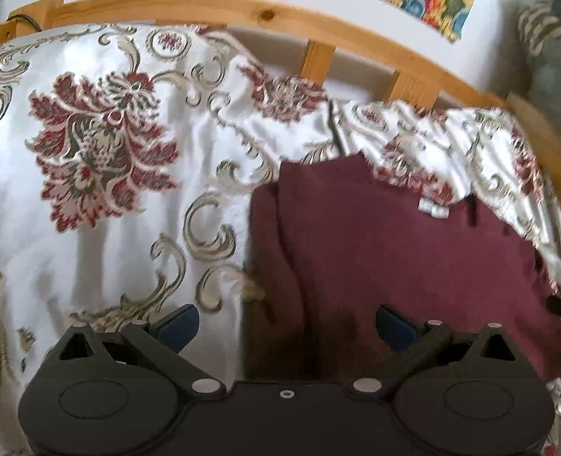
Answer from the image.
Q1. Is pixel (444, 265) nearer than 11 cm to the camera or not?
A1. No.

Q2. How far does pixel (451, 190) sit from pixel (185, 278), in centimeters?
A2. 35.5 cm.

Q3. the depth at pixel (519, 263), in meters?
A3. 0.280 m.

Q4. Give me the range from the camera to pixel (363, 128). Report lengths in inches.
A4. 15.1 in.

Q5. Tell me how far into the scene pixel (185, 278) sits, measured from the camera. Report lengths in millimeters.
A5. 186 mm.

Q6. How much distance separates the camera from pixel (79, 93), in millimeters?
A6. 179 mm.

